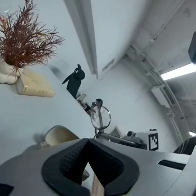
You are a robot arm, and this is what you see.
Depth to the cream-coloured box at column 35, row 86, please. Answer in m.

about 0.28 m

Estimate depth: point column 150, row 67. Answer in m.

about 2.53 m

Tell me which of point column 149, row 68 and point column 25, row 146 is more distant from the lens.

point column 149, row 68

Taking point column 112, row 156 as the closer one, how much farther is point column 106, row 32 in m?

about 0.94 m

